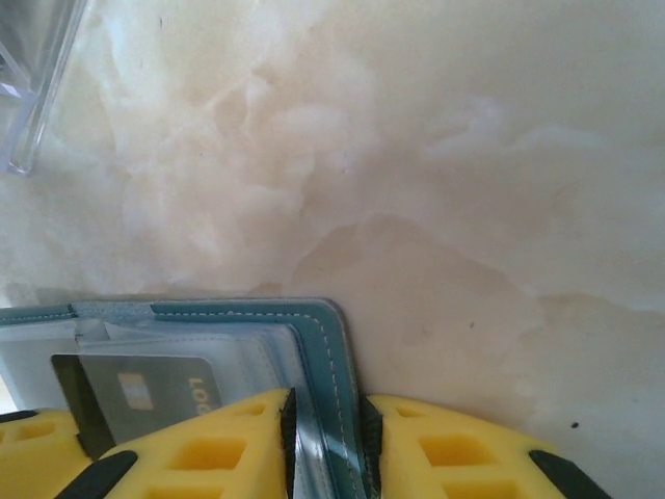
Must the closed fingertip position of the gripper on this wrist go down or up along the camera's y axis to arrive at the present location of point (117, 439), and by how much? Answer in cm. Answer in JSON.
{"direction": "down", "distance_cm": 2.1}

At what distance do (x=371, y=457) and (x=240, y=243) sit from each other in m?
0.055

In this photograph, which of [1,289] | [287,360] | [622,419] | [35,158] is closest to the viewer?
[622,419]

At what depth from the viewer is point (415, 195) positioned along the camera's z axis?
69 mm

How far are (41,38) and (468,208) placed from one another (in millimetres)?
111

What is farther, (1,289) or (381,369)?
(1,289)

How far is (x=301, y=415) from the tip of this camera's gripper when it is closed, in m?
0.008

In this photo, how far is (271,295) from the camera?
0.305ft

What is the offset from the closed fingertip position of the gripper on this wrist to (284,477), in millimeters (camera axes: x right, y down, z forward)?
(-10, 7, -16)

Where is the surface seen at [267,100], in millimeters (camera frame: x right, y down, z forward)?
(-12, -29, 77)

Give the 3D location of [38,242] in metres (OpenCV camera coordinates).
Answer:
(-0.099, -0.004, 0.136)

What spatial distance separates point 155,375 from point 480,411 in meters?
0.082

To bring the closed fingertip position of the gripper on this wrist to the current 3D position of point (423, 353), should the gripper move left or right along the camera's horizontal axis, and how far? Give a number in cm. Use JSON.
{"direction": "right", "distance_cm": 1.7}

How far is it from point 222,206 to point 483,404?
2.65 inches

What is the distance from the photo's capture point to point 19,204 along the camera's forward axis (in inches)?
5.28

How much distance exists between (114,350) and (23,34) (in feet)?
0.280

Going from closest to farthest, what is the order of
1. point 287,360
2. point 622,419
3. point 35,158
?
point 622,419 → point 287,360 → point 35,158

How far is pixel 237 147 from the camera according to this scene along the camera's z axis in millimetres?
83

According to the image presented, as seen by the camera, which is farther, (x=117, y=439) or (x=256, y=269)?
(x=117, y=439)

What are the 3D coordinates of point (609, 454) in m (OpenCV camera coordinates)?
(0.047, 0.034, 0.068)

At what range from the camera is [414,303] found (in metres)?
0.076

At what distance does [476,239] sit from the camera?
0.067m

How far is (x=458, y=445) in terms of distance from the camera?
2.79 inches

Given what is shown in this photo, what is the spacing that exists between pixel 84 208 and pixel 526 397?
0.121 m

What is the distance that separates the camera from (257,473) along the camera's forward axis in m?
0.058

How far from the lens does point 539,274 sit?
6.4 cm
